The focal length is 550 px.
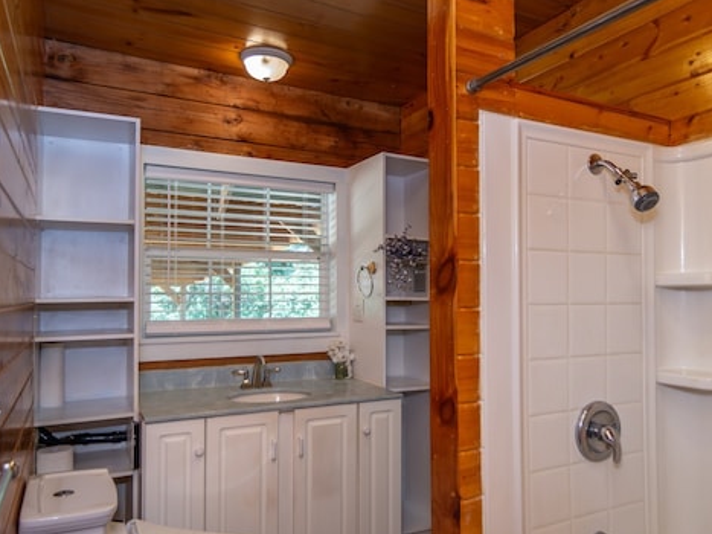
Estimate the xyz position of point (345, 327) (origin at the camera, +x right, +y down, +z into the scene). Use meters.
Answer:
(-0.06, 0.35, 3.22)

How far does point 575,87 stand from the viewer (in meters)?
2.30

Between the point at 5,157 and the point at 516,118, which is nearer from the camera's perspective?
the point at 5,157

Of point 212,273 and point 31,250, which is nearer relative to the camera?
point 31,250

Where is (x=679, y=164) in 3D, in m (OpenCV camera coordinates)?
(1.08, -0.35, 1.78)

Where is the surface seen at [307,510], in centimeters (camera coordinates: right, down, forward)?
(-21, 108, 250)

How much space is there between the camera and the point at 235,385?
2942mm

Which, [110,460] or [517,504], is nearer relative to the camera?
[517,504]

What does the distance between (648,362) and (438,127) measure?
1026 millimetres

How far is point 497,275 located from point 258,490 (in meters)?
1.55

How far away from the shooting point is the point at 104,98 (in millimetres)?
2844

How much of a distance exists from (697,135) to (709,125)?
0.04 meters

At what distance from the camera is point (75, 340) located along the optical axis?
2439 millimetres

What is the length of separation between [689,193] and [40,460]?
2.57 m

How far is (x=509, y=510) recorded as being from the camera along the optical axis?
1.43 meters

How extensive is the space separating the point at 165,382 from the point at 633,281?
7.21 feet

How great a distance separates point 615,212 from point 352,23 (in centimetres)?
156

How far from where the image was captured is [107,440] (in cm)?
255

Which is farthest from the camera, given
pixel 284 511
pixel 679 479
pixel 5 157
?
pixel 284 511

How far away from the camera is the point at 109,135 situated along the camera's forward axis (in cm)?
263

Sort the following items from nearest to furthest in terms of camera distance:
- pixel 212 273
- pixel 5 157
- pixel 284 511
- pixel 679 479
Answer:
pixel 5 157 → pixel 679 479 → pixel 284 511 → pixel 212 273

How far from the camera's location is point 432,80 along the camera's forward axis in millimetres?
1507

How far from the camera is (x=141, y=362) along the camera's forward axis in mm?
2787
